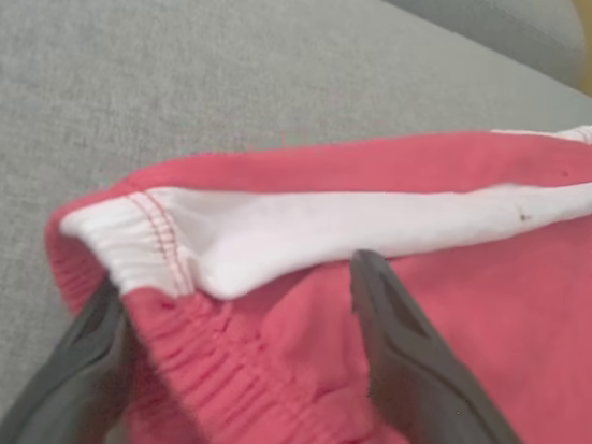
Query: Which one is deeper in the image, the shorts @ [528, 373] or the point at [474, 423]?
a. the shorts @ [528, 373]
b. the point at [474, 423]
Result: a. the shorts @ [528, 373]
